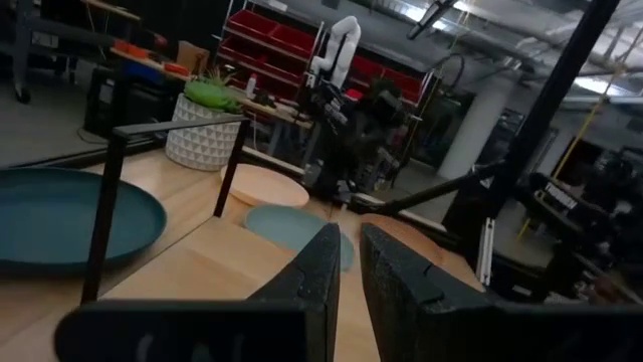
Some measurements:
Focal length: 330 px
**Sideways move to line up with the dark teal plate at 47,195, please. I need it in inches. Answer in JSON. Use signs: + is left.**
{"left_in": 13.3}

**Forward distance along the gripper's pointing direction, fingertips to the dark teal plate at 47,195 (inches)? Answer in JSON.**
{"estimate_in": 10.0}

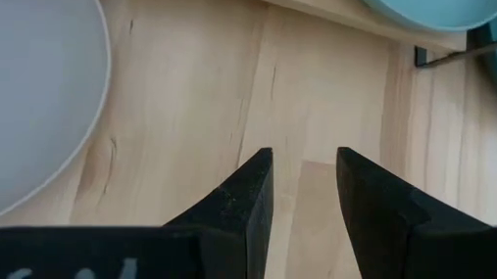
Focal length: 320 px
**Sideways move to line up with the grey plate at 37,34, please. I need it in inches. Answer in JSON. Count left as positive.**
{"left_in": 5.9}

**Forward distance along the gripper's pointing direction, fingertips to the grey plate (inches)? Answer in JSON.**
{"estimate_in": 3.5}

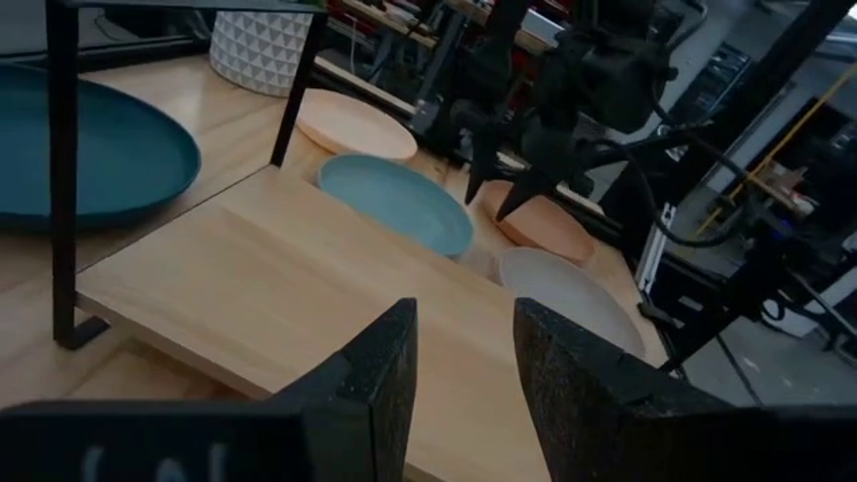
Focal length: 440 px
**Sideways move to line up with the dark teal plate at 138,151, please. I need it in inches. Answer in JSON. Positive means left.**
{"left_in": 10.0}

**Forward distance along the gripper's pointing direction, fingertips to the dark teal plate at 138,151 (inches)? Answer in JSON.**
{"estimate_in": 10.4}

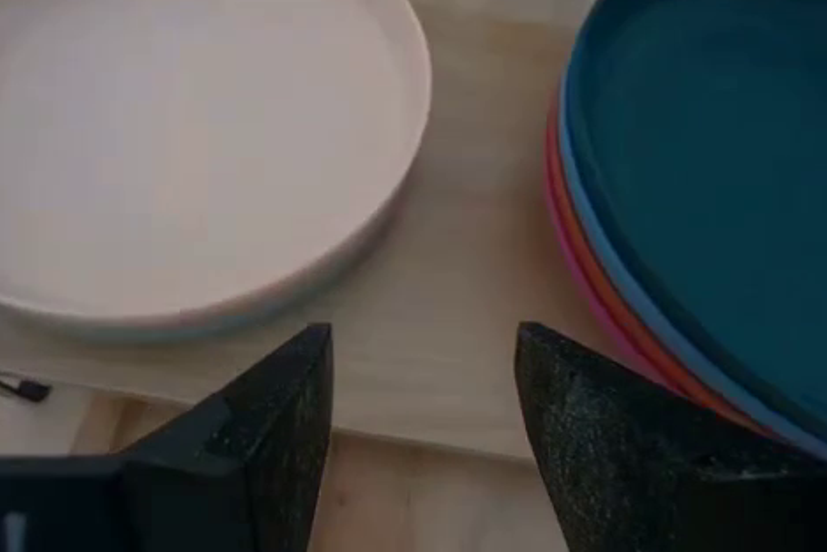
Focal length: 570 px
**Sideways move to line up with the dark teal plate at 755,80, please. I need it in inches. Answer in JSON. Count left as positive.**
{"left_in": -5.3}

**Forward distance along the gripper's pointing direction, fingertips to the dark teal plate (inches)? Answer in JSON.**
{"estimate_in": 5.3}

